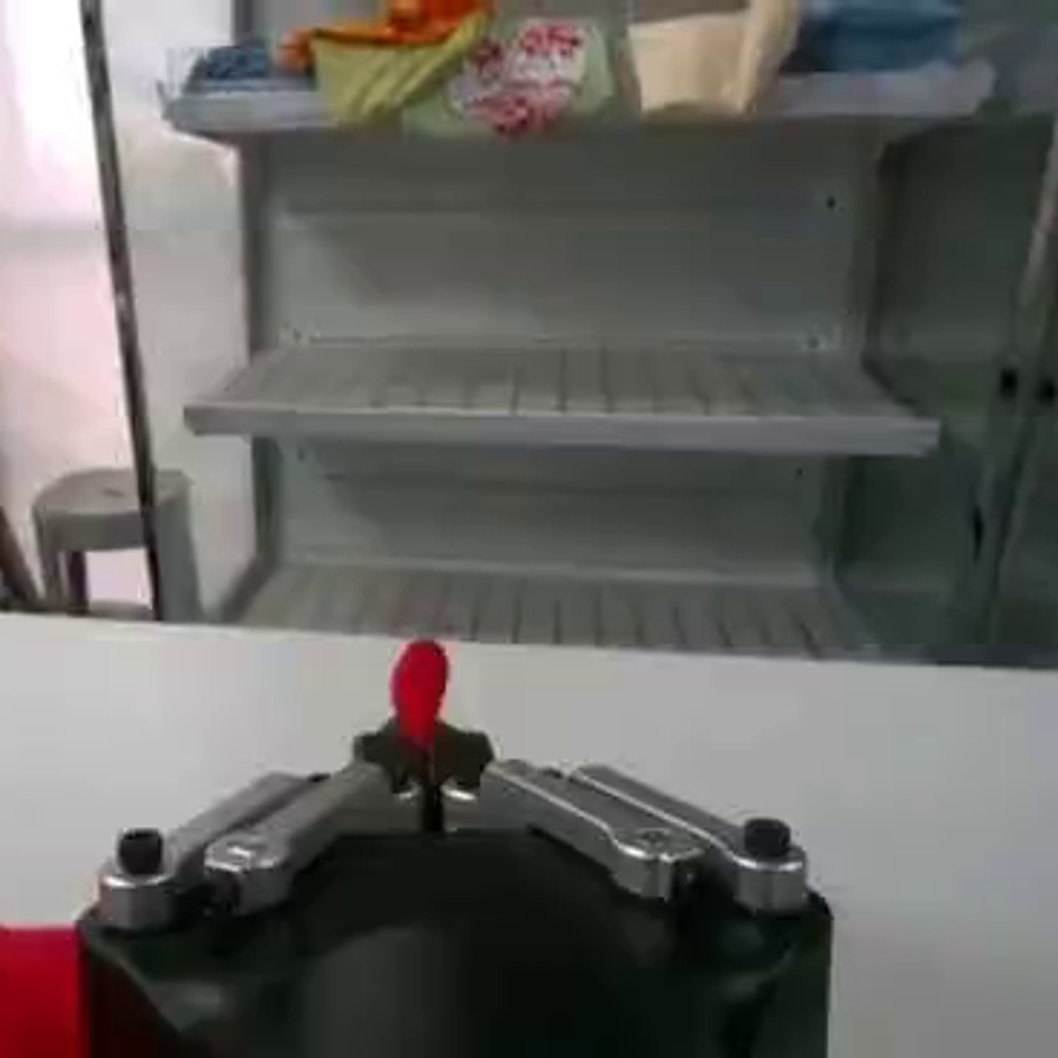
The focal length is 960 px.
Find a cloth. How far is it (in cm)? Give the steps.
Location: (372, 76)
Opposite edges: (317, 83), (459, 63)
Size in pixels = √((459 - 317)² + (83 - 63)²) = 143 px
Actual size ≈ 16.1 cm
Distance from the camera = focal length · actual size / size in pixels = 960 · 16.1 / 143 = 108.1 cm
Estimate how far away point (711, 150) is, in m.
1.327
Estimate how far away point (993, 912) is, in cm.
31.5
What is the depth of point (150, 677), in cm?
47.1
